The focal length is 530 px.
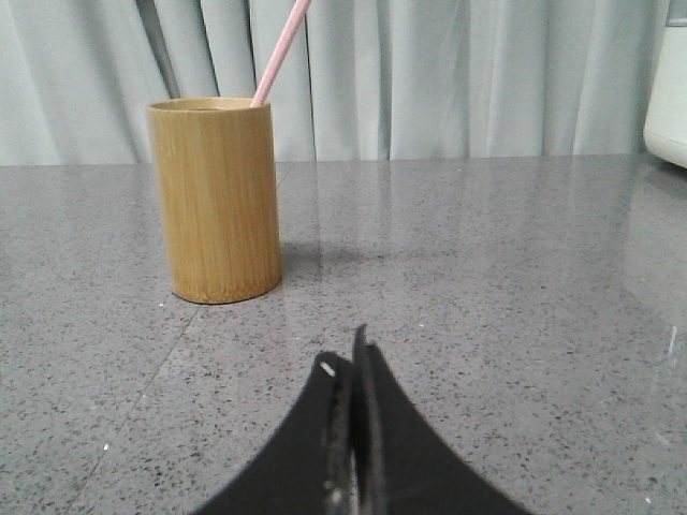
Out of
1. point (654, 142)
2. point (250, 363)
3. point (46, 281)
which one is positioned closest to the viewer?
point (250, 363)

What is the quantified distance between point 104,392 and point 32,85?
0.65 metres

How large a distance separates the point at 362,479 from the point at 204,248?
27.8cm

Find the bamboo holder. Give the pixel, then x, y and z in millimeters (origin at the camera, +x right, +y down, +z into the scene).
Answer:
(217, 199), at (-78, -29, 337)

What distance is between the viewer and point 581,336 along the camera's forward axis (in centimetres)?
31.1

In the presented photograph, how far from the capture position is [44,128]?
2.561 ft

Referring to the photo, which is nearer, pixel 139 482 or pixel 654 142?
pixel 139 482

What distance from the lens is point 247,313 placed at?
13.76 inches

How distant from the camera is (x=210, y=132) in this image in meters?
0.32

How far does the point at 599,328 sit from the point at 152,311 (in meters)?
0.28

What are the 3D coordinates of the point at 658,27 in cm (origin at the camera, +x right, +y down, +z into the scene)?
(39.8, -27.2, 66.5)

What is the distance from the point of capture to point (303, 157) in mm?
774

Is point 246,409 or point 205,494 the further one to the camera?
point 246,409

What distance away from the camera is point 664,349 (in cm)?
29.5

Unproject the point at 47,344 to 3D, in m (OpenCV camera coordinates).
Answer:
(-0.178, 0.061, 0.324)

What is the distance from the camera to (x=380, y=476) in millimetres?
69

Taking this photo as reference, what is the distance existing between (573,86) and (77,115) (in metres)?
0.69

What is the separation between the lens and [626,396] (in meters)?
0.26
